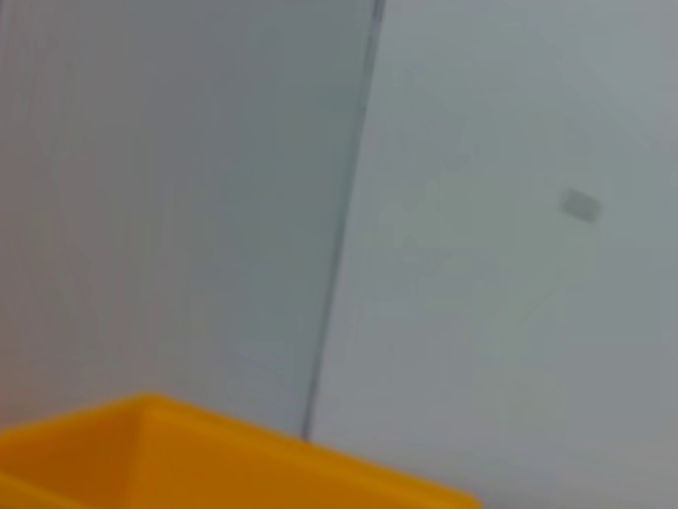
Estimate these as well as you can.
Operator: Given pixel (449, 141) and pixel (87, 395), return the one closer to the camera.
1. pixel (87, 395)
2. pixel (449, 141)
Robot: 1
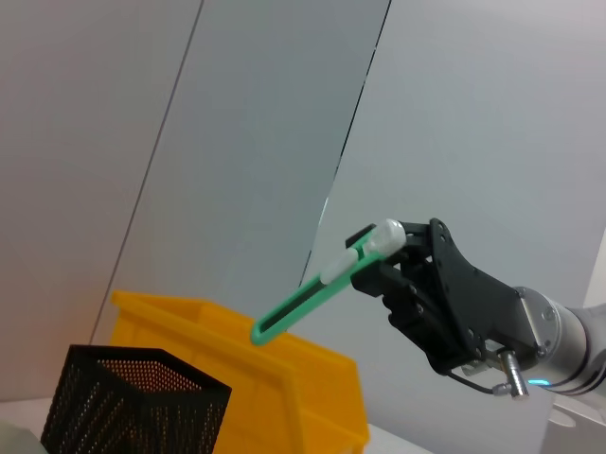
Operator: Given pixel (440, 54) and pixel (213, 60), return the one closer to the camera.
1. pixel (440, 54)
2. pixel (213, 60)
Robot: 2
